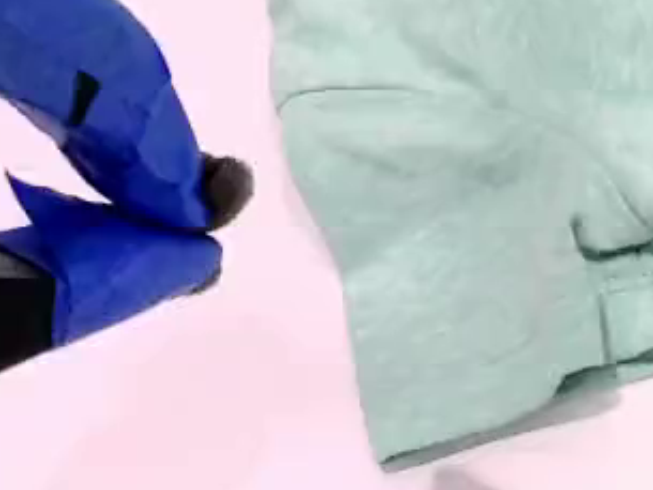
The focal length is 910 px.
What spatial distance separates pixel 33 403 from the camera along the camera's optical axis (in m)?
0.23

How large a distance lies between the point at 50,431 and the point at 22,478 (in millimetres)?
16

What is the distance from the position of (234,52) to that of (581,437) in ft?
0.40

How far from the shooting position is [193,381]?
0.671ft

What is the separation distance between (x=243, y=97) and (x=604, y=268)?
9.5 cm

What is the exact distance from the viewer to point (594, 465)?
0.496 ft

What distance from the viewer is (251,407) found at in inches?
7.62

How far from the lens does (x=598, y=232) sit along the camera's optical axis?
15.4 cm

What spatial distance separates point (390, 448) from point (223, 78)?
0.10 metres

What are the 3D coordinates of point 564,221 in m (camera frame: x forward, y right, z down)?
(0.158, 0.040, -0.004)

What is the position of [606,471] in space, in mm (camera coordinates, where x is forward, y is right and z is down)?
(150, 45, 40)

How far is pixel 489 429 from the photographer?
0.527 feet

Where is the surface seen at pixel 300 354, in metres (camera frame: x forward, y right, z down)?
(0.188, -0.005, 0.025)

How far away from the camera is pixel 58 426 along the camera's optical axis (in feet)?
0.75

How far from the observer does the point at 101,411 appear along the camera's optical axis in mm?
220

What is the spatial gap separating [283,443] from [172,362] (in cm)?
3.8

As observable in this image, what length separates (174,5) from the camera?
0.757ft
